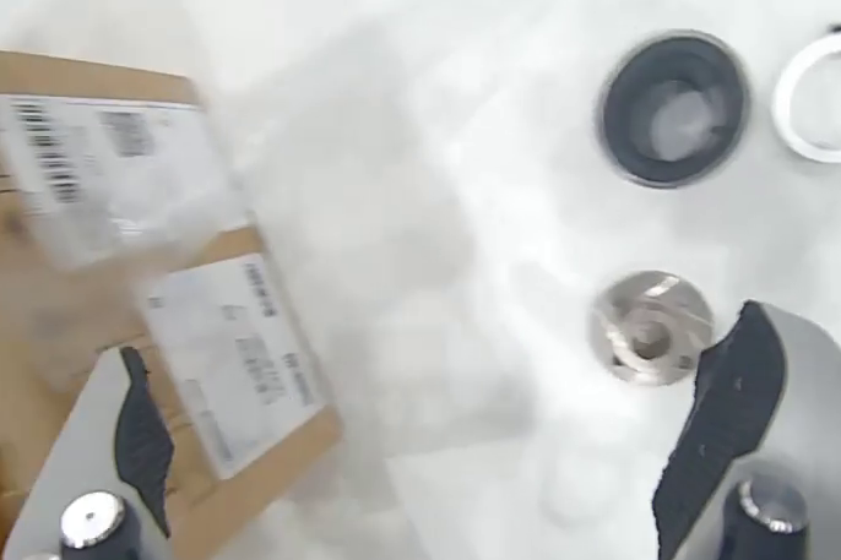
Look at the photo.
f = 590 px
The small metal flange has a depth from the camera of 11.1 inches.
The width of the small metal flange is 2.3 inches.
